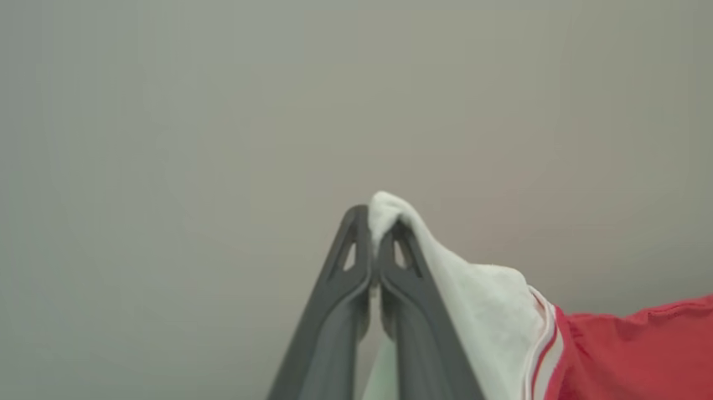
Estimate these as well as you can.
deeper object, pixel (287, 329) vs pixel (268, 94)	pixel (287, 329)
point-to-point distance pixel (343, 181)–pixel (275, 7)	15.4cm
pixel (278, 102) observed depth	33.9cm
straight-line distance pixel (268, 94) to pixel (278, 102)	1.0cm
